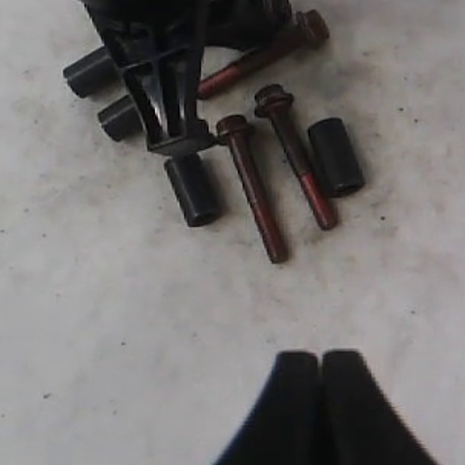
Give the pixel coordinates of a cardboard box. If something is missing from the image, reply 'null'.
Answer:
null
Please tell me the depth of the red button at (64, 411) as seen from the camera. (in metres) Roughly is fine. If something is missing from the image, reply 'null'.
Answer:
null
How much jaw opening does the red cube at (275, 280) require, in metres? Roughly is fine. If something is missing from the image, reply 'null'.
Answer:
null
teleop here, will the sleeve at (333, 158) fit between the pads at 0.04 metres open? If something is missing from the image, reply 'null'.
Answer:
yes
